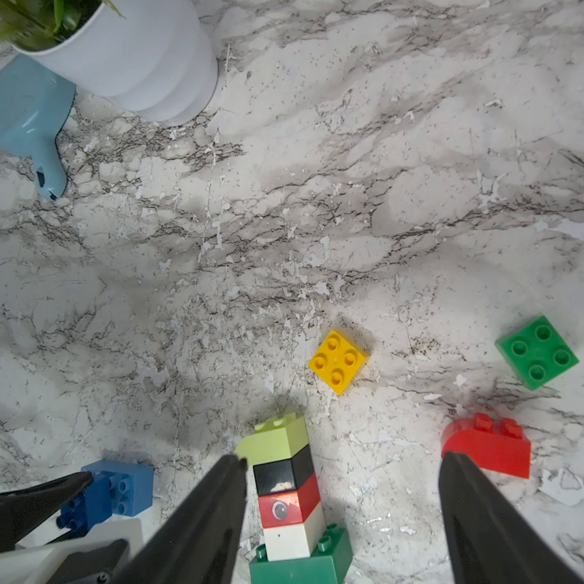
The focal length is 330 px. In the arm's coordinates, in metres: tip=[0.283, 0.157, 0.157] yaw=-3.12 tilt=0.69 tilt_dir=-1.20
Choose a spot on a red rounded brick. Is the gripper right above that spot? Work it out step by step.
Red rounded brick: pixel (489, 447)
Spot straight below the gripper: (393, 403)
Offset right in the picture ≈ 0.059 m
Offset up in the picture ≈ -0.017 m
Picture right, in the arm's axes = (cos(yaw), sin(yaw)) = (cos(-3.12), sin(-3.12)) = (-1.000, -0.022)
Picture up, in the arm's axes = (-sin(yaw), cos(yaw)) = (0.022, -1.000)
Move = offset right × picture right + offset up × picture up = 0.059 × (-1.000, -0.022) + (-0.017) × (0.022, -1.000) = (-0.059, 0.016) m
Target = tip + move = (0.283, 0.157) + (-0.059, 0.016) = (0.224, 0.173) m
Length of the move = √((-0.059)² + 0.016²) = 0.061 m
Lined up (within 0.02 m)? 0.061 ≥ 0.02, so no
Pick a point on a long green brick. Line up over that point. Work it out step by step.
Long green brick: pixel (303, 564)
Spot straight below the gripper: (393, 403)
Offset right in the picture ≈ -0.057 m
Offset up in the picture ≈ -0.093 m
Picture right, in the arm's axes = (cos(yaw), sin(yaw)) = (cos(-3.12), sin(-3.12)) = (-1.000, -0.022)
Picture up, in the arm's axes = (-sin(yaw), cos(yaw)) = (0.022, -1.000)
Move = offset right × picture right + offset up × picture up = -0.057 × (-1.000, -0.022) + (-0.093) × (0.022, -1.000) = (0.055, 0.094) m
Target = tip + move = (0.283, 0.157) + (0.055, 0.094) = (0.338, 0.251) m
Length of the move = √(0.055² + 0.094²) = 0.109 m
Lined up before the move (within 0.02 m)? 0.109 ≥ 0.02, so no
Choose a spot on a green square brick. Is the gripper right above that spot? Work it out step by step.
Green square brick: pixel (538, 353)
Spot straight below the gripper: (393, 403)
Offset right in the picture ≈ 0.090 m
Offset up in the picture ≈ 0.033 m
Picture right, in the arm's axes = (cos(yaw), sin(yaw)) = (cos(-3.12), sin(-3.12)) = (-1.000, -0.022)
Picture up, in the arm's axes = (-sin(yaw), cos(yaw)) = (0.022, -1.000)
Move = offset right × picture right + offset up × picture up = 0.090 × (-1.000, -0.022) + 0.033 × (0.022, -1.000) = (-0.089, -0.035) m
Target = tip + move = (0.283, 0.157) + (-0.089, -0.035) = (0.194, 0.122) m
Length of the move = √((-0.089)² + (-0.035)²) = 0.096 m
Lined up (within 0.02 m)? 0.096 ≥ 0.02, so no
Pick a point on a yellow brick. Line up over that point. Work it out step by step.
Yellow brick: pixel (337, 360)
Spot straight below the gripper: (393, 403)
Offset right in the picture ≈ -0.037 m
Offset up in the picture ≈ 0.028 m
Picture right, in the arm's axes = (cos(yaw), sin(yaw)) = (cos(-3.12), sin(-3.12)) = (-1.000, -0.022)
Picture up, in the arm's axes = (-sin(yaw), cos(yaw)) = (0.022, -1.000)
Move = offset right × picture right + offset up × picture up = -0.037 × (-1.000, -0.022) + 0.028 × (0.022, -1.000) = (0.038, -0.027) m
Target = tip + move = (0.283, 0.157) + (0.038, -0.027) = (0.321, 0.130) m
Length of the move = √(0.038² + (-0.027)²) = 0.047 m
Lined up before the move (within 0.02 m)? 0.047 ≥ 0.02, so no
